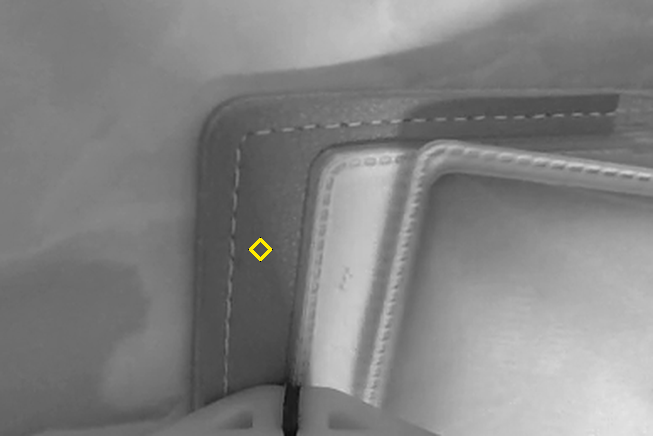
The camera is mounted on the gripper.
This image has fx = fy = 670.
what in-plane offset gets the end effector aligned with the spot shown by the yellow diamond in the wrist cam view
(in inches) Left by 0.2 in / up by 1.1 in
